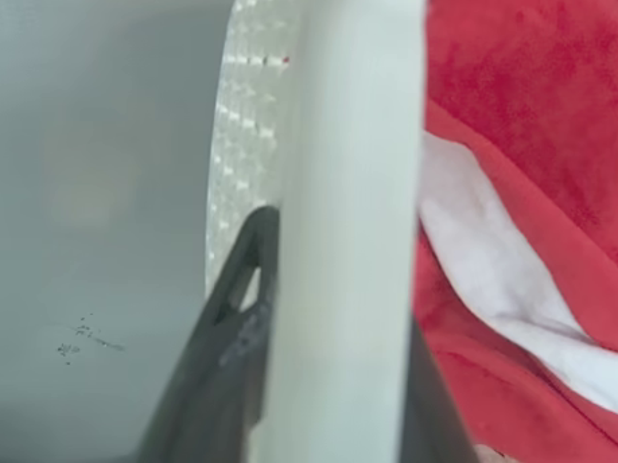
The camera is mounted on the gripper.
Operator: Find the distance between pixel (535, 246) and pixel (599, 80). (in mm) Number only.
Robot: 43
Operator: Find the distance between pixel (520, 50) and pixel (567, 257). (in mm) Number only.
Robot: 51
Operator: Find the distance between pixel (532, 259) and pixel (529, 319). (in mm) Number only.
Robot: 16
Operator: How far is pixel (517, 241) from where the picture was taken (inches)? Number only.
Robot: 6.3
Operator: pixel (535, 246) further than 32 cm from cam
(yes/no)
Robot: No.
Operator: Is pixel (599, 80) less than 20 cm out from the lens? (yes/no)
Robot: Yes.
